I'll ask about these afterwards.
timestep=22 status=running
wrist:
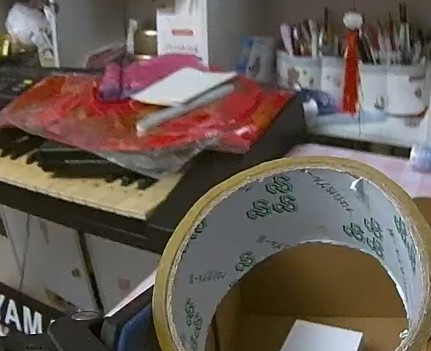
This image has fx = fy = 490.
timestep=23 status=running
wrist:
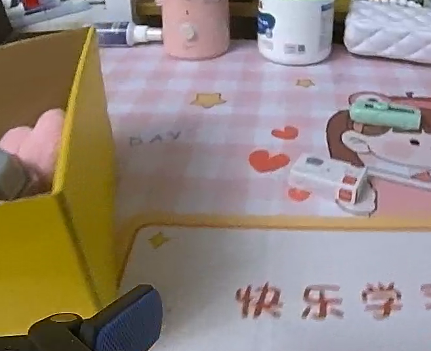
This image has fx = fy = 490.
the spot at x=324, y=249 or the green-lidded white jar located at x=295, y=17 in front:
spot at x=324, y=249
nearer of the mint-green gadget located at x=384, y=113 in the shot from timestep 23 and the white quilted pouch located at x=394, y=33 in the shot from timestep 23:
mint-green gadget
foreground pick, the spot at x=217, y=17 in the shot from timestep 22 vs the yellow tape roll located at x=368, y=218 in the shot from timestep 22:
yellow tape roll located at x=368, y=218 in the shot from timestep 22
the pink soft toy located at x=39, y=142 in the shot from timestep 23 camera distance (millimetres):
355
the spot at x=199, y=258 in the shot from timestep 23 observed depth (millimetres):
322
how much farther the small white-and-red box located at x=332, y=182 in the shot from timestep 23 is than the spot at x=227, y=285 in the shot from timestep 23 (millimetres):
56
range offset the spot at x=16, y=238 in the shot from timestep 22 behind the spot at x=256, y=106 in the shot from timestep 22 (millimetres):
692
